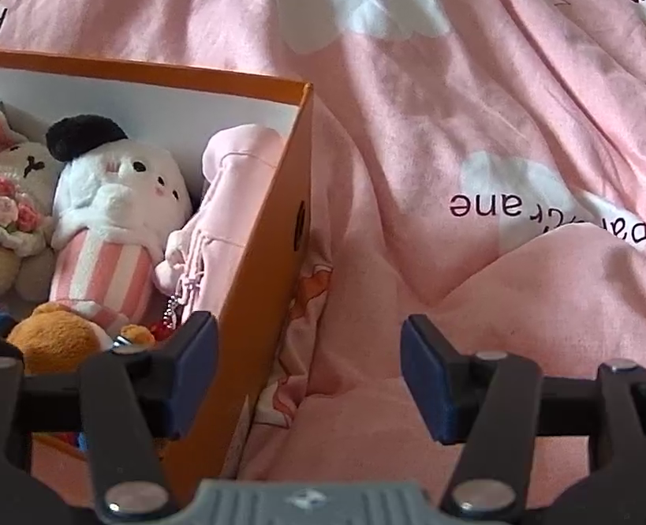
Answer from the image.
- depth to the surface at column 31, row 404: 85 mm.
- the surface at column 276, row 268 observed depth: 275 mm.
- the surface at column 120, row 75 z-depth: 306 mm.
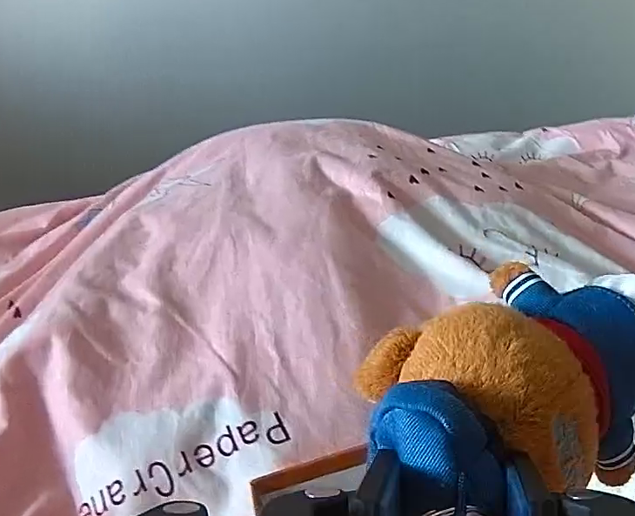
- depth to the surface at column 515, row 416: 125 mm.
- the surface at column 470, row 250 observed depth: 595 mm.
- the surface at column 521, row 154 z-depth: 1091 mm.
